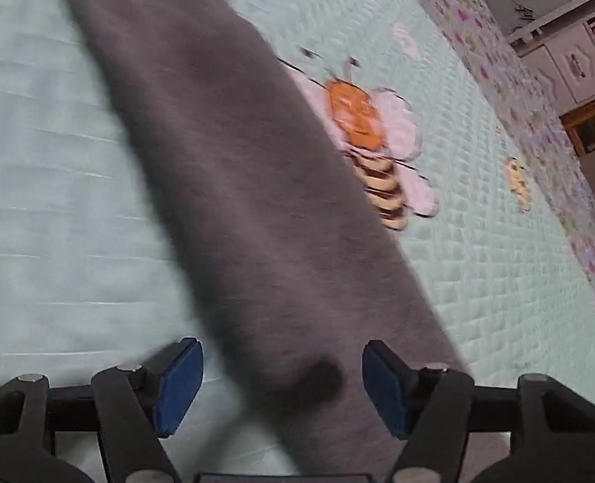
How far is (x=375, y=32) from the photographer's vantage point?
39.4cm

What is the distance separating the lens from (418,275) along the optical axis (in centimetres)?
28.3

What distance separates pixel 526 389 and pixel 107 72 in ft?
0.60

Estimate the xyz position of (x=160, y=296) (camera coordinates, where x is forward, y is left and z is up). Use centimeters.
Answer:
(15.3, 4.8, -1.9)

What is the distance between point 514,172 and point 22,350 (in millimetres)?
616

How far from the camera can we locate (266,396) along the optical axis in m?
0.17

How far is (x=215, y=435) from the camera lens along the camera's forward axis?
0.485 ft

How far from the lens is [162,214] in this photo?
6.52 inches

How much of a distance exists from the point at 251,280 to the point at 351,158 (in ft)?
0.43

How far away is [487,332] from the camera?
0.34 m

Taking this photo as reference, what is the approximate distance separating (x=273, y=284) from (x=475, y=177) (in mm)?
334

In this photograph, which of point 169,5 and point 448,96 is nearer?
point 169,5

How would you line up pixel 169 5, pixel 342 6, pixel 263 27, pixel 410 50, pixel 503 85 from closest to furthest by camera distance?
1. pixel 169 5
2. pixel 263 27
3. pixel 342 6
4. pixel 410 50
5. pixel 503 85

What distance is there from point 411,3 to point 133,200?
522 millimetres

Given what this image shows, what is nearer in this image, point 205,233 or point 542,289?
point 205,233

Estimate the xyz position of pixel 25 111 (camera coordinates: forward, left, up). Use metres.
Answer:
(0.137, 0.097, 0.047)

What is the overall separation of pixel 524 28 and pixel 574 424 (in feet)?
7.44

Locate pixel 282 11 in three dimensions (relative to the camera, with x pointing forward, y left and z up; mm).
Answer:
(287, 9, 159)

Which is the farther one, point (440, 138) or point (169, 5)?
point (440, 138)

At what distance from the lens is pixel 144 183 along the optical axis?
165mm

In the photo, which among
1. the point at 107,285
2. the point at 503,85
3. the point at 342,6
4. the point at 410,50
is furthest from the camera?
the point at 503,85

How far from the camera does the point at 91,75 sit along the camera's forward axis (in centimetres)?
16.2

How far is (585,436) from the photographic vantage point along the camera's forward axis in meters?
0.06
